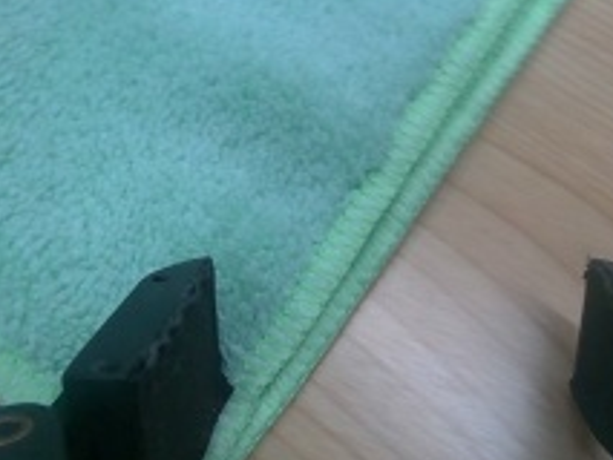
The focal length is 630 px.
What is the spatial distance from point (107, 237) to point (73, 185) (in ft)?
0.041

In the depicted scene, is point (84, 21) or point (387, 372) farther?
point (84, 21)

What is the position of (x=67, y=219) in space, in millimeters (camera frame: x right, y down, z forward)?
(-39, -1, 105)

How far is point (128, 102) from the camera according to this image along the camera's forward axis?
118 millimetres

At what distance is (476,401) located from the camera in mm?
104

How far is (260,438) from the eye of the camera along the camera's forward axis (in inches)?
4.06

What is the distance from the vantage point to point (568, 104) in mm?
131

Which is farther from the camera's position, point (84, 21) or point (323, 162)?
point (84, 21)

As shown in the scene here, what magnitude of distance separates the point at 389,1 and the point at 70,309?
8.5cm

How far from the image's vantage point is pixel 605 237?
4.56 inches

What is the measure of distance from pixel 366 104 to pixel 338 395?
51 mm

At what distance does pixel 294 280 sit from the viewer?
0.321 ft

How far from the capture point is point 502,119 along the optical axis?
0.130m

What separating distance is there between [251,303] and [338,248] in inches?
0.63

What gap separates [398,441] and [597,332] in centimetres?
3.8

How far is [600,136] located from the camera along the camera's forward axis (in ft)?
0.415

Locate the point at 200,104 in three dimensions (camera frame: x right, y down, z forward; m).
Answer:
(-0.019, -0.022, 0.116)

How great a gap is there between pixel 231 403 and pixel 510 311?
0.171ft

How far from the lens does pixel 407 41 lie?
0.400ft

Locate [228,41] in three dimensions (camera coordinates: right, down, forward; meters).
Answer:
(-0.014, -0.036, 0.122)
